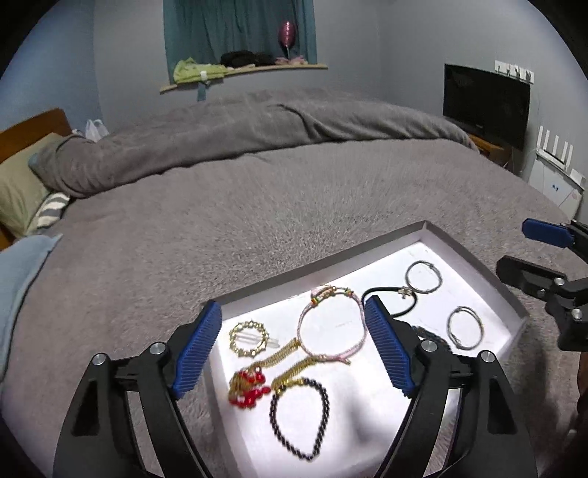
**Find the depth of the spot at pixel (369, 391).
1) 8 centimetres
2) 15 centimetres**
2

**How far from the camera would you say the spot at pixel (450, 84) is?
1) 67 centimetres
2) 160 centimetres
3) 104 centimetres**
3

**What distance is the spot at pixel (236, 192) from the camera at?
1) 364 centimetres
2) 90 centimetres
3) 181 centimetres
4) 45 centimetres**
4

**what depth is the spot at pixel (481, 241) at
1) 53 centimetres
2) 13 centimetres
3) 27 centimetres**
3

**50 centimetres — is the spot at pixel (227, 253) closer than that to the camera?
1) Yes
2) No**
1

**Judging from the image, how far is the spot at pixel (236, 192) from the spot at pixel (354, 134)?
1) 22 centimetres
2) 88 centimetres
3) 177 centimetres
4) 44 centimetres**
4

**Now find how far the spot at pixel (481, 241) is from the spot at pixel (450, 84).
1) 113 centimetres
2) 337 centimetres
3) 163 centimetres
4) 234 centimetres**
3

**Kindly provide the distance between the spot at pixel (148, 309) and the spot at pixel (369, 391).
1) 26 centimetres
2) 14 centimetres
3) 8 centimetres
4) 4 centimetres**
1

